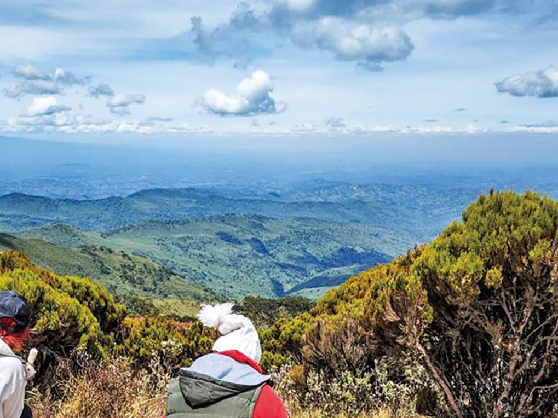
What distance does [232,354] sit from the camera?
3180 mm

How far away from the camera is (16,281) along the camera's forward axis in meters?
6.95

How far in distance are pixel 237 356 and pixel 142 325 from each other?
7573 mm

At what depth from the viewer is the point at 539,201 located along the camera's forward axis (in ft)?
17.3

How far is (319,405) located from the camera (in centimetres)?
706

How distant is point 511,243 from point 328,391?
3.29m

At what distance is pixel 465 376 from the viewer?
5.79 m

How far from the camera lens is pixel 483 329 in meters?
5.36

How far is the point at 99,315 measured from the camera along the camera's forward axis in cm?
940

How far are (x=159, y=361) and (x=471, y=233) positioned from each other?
5380 mm

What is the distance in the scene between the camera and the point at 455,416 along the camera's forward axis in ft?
18.9

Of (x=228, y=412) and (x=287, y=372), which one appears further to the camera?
(x=287, y=372)

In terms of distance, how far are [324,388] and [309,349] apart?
3.20 ft

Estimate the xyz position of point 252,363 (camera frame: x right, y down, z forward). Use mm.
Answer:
(-149, 860, 3229)

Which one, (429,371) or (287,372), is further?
(287,372)

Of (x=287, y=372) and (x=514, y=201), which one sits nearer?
(x=514, y=201)

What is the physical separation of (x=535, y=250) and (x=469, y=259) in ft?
1.61

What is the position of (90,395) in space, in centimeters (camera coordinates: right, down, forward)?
(-193, 192, 576)

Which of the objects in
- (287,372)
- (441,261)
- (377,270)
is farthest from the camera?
(377,270)

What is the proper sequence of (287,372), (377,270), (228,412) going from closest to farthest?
(228,412), (287,372), (377,270)

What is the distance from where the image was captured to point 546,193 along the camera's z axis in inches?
218

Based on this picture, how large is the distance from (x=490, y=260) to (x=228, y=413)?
300 centimetres

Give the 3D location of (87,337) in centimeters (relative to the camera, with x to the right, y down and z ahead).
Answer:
(-252, 170, 744)
